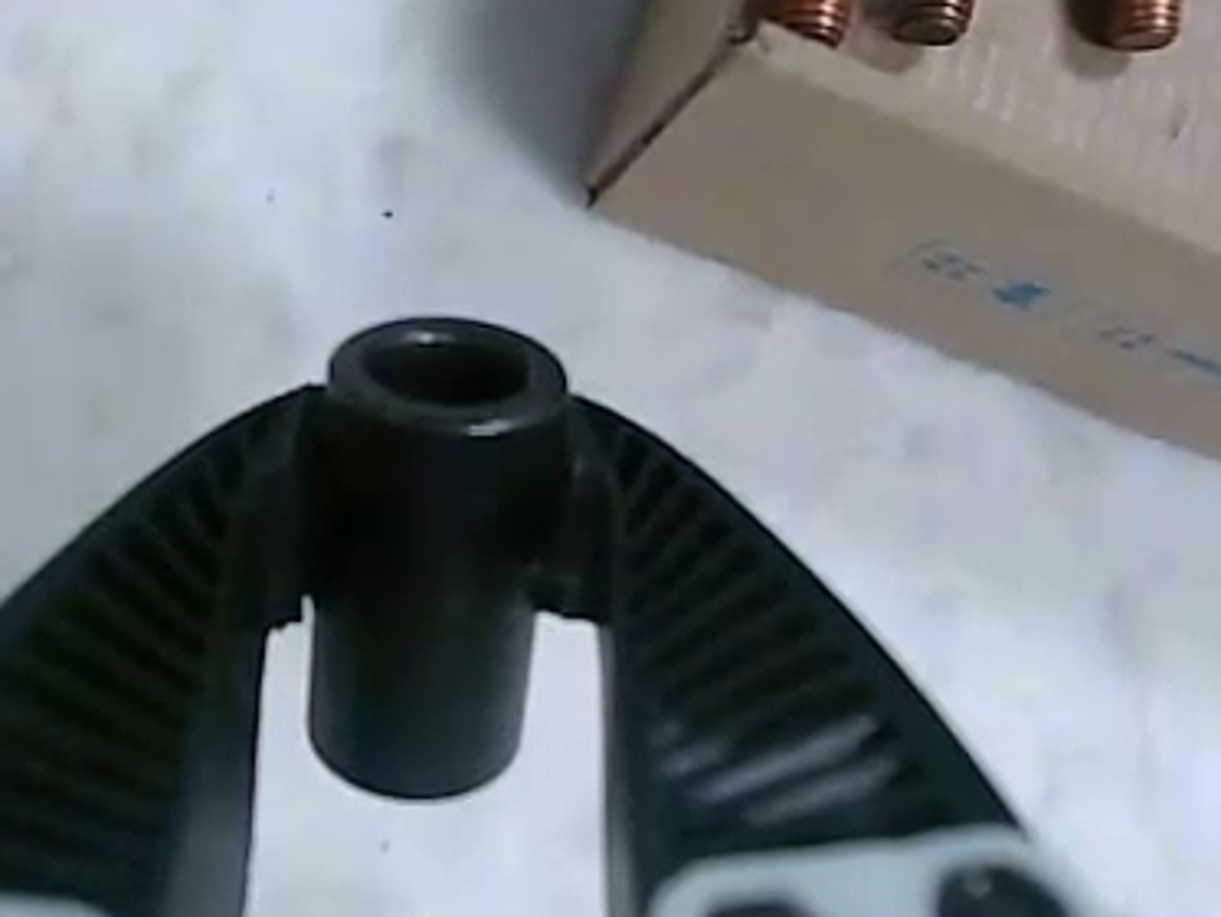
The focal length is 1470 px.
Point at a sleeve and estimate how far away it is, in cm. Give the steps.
Pixel: (423, 640)
Opposite edges: (443, 317), (463, 795)
Span in the image = sqrt((463 - 443)**2 + (795 - 317)**2) = 478 px
True span ~ 4.2 cm
Depth = focal length * true span / span in the image = 1470 * 4.2 / 478 = 12.9 cm
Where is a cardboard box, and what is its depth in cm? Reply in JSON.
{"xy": [1091, 319], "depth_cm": 16.5}
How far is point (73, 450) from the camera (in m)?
0.166
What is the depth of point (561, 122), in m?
0.192
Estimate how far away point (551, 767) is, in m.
0.165
